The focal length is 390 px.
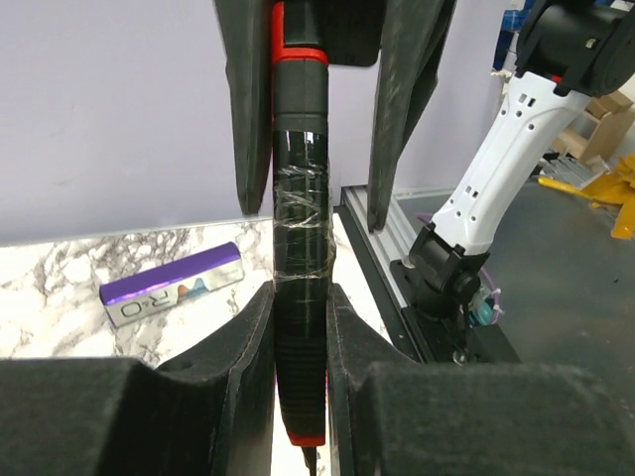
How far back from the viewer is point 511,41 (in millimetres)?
672

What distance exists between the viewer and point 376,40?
0.495 ft

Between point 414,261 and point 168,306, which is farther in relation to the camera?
point 168,306

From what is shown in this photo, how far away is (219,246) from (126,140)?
9.00 inches

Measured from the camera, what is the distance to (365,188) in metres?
0.802

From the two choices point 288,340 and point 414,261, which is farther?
point 414,261

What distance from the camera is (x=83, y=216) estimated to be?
2.220 ft

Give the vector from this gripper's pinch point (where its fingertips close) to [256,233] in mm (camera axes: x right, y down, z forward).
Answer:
(-105, -35, 532)

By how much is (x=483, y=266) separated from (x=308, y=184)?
0.611m

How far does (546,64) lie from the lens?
0.363 meters

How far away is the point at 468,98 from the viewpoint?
0.726 metres

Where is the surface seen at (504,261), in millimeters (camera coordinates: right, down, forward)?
(317, 32, 666)

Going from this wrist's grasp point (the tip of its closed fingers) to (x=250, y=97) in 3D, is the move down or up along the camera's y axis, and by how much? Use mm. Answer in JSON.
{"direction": "up", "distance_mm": 59}

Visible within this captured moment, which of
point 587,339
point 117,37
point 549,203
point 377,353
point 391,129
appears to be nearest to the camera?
point 377,353

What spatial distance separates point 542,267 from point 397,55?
670 mm

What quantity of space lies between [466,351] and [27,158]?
0.706 m

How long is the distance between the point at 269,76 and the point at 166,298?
487 millimetres

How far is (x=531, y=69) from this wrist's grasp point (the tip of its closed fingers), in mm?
360

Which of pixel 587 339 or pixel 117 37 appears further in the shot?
pixel 587 339

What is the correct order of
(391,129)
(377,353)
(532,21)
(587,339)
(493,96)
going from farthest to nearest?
(493,96)
(587,339)
(532,21)
(391,129)
(377,353)

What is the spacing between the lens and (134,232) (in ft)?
2.180

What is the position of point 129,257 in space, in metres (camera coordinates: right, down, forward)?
(-0.307, 0.023, 0.622)

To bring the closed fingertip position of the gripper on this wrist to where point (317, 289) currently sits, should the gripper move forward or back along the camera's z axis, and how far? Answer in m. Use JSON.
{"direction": "back", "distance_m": 0.031}

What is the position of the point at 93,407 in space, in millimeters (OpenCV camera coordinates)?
(-18, 13, 31)

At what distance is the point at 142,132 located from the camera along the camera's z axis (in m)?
0.603

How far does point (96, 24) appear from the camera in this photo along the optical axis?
1.626ft

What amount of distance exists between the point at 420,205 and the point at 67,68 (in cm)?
61.9
